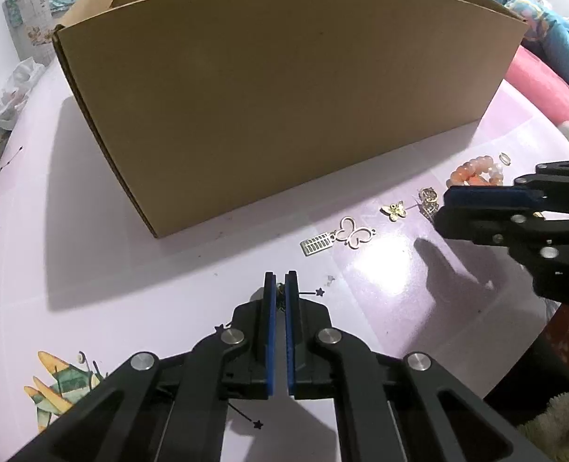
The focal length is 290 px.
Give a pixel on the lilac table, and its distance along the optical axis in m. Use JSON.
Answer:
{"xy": [129, 277], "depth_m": 0.130}

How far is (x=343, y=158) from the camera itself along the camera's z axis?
16.2cm

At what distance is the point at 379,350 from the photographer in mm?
119

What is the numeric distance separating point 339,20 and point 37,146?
0.833 feet

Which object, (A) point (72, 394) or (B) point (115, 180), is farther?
(B) point (115, 180)

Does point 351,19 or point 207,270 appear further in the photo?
point 207,270

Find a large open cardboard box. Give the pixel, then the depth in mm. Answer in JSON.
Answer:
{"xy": [279, 99], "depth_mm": 104}

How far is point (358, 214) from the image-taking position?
156 millimetres

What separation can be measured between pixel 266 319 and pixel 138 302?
0.236 ft

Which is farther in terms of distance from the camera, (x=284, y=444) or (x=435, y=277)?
(x=435, y=277)

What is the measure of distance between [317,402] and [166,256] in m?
0.10

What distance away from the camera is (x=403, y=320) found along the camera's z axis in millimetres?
126

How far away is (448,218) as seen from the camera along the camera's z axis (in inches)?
5.20

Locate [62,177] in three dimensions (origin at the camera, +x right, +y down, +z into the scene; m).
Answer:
(-0.159, -0.035, 0.159)

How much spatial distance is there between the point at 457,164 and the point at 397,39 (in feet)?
0.40

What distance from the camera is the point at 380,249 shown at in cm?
14.5

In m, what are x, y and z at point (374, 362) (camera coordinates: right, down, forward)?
(0.024, 0.035, 0.069)

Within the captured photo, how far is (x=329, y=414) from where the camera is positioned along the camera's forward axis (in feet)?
0.34

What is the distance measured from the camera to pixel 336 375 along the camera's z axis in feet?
0.23
